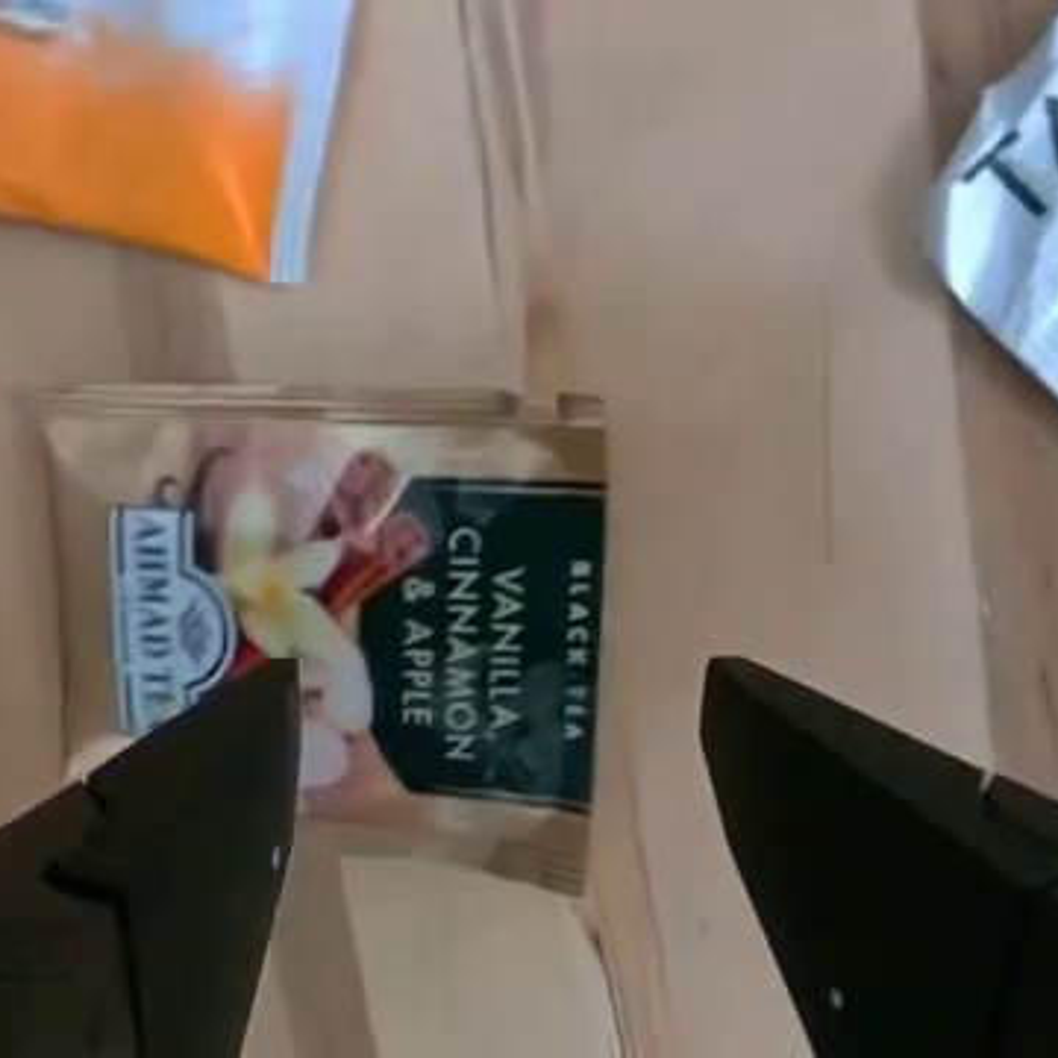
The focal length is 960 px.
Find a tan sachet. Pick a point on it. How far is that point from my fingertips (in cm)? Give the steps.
Where the fingertips would meet: at (524, 697), depth ≈ 10.9 cm
Tan sachet: at (342, 530), depth ≈ 12.5 cm
Ahead = object depth − fingertip depth = 12.5 − 10.9 = 1.6 cm
Right of the fingertips ≈ -2.2 cm
Down from the fingertips ≈ -1.9 cm
Total distance = √(ahead² + right² + down²) = √(1.6² + (-2.2)² + (-1.9)²) = 3.3 cm
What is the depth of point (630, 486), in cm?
11.9
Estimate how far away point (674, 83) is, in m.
0.110
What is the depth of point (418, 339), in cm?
12.1
